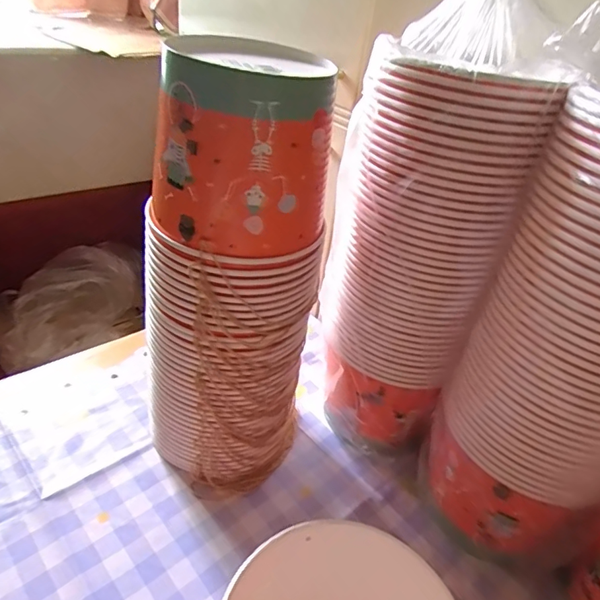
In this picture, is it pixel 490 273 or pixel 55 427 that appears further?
pixel 55 427

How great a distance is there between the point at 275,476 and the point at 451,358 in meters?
0.24

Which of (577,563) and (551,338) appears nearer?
(551,338)

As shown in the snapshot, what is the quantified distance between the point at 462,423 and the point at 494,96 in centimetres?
28.3

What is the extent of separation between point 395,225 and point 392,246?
0.02 meters

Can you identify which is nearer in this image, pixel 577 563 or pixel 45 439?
pixel 577 563

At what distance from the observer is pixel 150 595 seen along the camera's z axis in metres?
0.42

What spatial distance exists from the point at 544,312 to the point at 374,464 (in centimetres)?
32.2

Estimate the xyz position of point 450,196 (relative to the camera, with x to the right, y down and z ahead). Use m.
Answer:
(0.123, -0.084, 0.388)

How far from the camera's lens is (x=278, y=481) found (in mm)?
534

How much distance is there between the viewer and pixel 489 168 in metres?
0.37

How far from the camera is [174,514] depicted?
0.49 m

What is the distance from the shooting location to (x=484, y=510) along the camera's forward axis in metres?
0.45

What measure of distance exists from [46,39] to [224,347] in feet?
3.22

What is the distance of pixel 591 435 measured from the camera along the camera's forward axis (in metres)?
0.37

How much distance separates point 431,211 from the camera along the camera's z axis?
398 millimetres

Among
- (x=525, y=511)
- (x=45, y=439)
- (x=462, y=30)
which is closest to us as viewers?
(x=462, y=30)

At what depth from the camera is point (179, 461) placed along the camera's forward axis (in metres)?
0.52

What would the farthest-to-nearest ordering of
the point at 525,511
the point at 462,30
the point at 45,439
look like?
the point at 45,439, the point at 525,511, the point at 462,30

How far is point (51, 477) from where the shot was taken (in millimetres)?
500

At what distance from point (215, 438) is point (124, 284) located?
59.7 cm

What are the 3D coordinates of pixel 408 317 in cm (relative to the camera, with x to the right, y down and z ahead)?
(10.3, 1.7, 45.4)

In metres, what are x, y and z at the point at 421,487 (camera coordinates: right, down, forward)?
(0.137, 0.210, 0.535)
